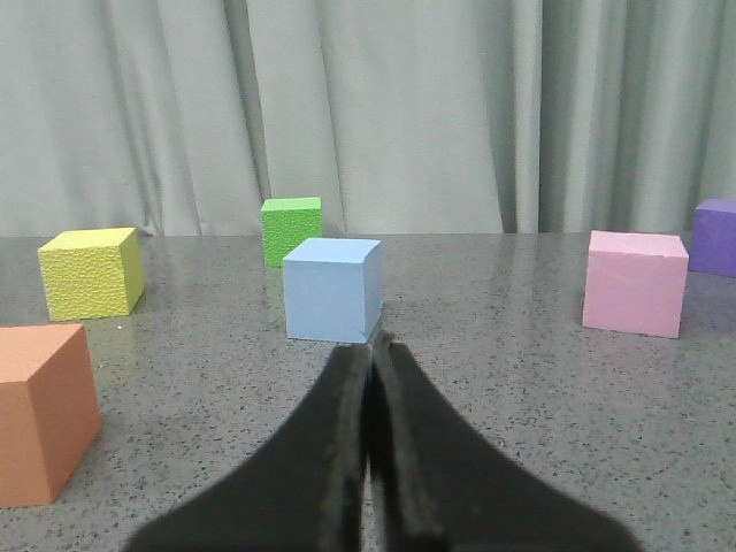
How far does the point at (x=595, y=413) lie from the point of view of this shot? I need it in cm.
Roughly 31.0cm from the viewpoint.
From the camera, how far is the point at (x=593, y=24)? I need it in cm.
Roughly 64.2cm.
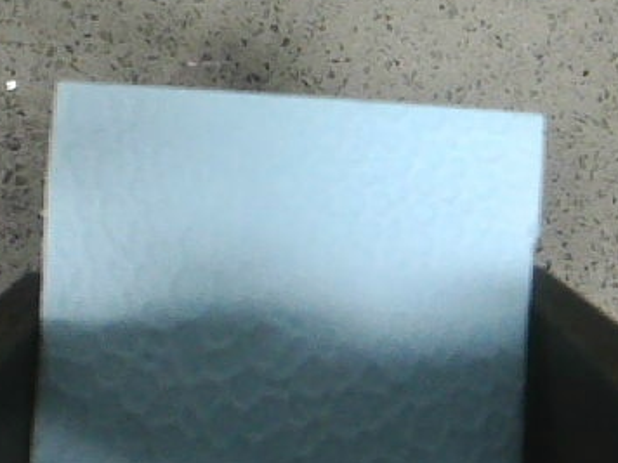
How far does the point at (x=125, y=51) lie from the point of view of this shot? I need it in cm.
Roughly 23.2cm from the viewpoint.
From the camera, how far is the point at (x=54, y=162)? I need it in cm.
Roughly 9.8cm.
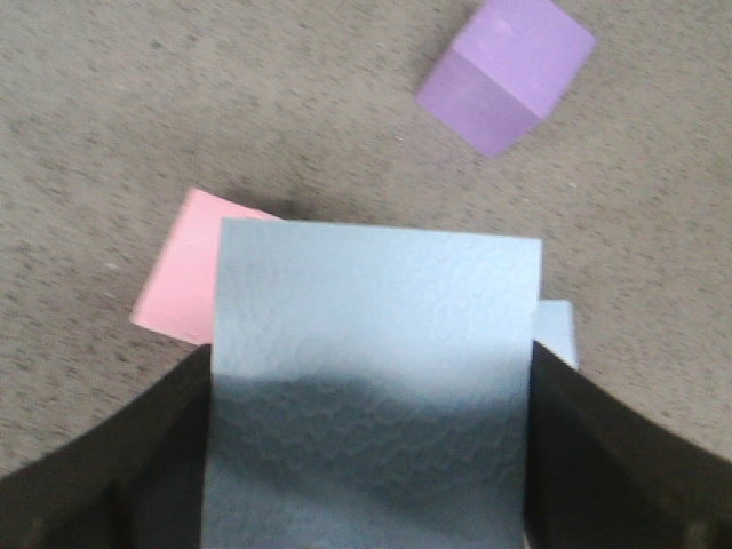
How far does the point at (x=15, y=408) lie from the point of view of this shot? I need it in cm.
Roughly 25.4cm from the viewpoint.
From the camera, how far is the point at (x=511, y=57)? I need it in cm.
Roughly 28.2cm.
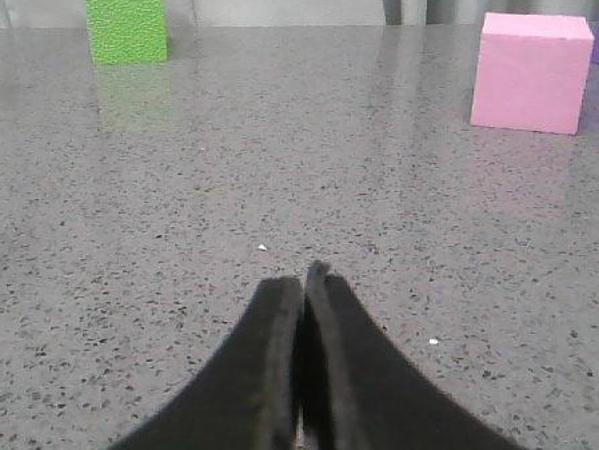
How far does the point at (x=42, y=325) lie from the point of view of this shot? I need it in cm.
Roughly 24.6cm from the viewpoint.
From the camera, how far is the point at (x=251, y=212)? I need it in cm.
Roughly 31.8cm.
